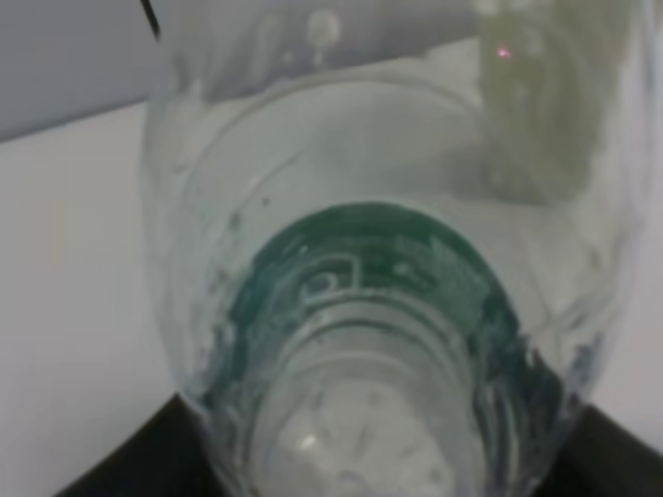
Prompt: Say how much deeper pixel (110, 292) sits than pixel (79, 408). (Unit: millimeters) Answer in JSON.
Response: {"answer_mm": 33}

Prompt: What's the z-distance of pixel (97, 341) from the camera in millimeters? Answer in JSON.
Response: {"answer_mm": 201}

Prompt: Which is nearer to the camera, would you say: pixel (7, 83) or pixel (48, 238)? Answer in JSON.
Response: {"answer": "pixel (48, 238)"}

